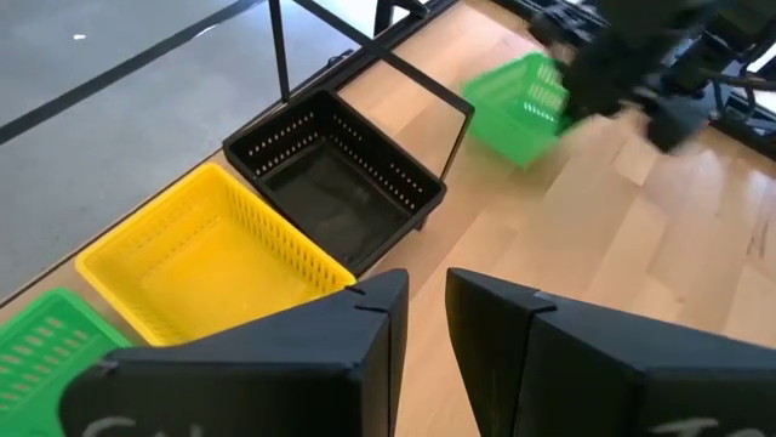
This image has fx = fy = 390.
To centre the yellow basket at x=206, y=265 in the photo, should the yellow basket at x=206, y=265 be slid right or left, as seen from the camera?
right
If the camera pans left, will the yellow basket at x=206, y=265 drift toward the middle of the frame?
yes
